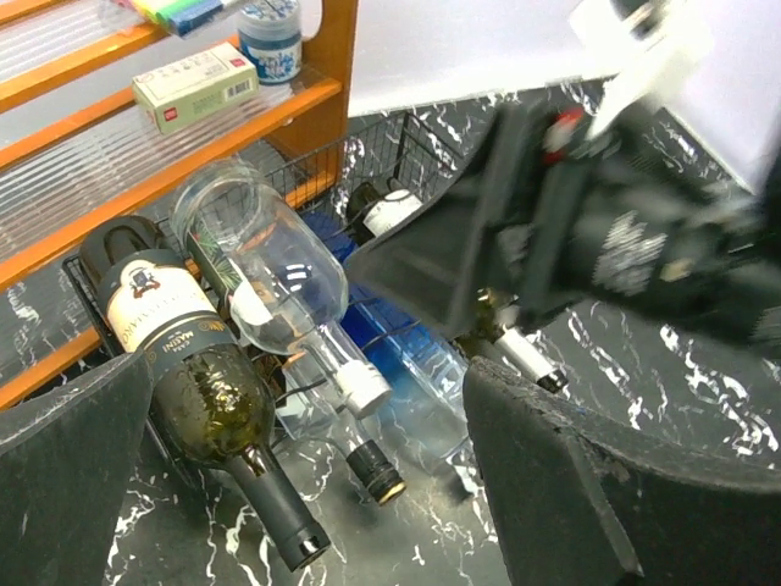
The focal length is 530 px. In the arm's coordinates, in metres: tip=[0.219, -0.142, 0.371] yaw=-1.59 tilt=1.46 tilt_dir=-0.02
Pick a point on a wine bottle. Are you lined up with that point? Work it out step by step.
Wine bottle: pixel (212, 408)
Spot straight below the gripper: (298, 512)
Offset right in the picture ≈ -0.056 m
Offset up in the picture ≈ 0.060 m
Picture right, in the arm's axes = (cos(yaw), sin(yaw)) = (cos(-1.59), sin(-1.59)) = (-0.019, -1.000)
Picture up, in the arm's axes = (-sin(yaw), cos(yaw)) = (1.000, -0.019)
Move = offset right * picture right + offset up * picture up = -0.056 * (-0.019, -1.000) + 0.060 * (1.000, -0.019) = (0.061, 0.055) m
Goal = tip + move = (0.219, -0.142) + (0.061, 0.055) = (0.280, -0.087) m
Distance to move = sqrt(0.061^2 + 0.055^2) = 0.082 m
Lined up (within 0.02 m)? 0.082 >= 0.02, so no
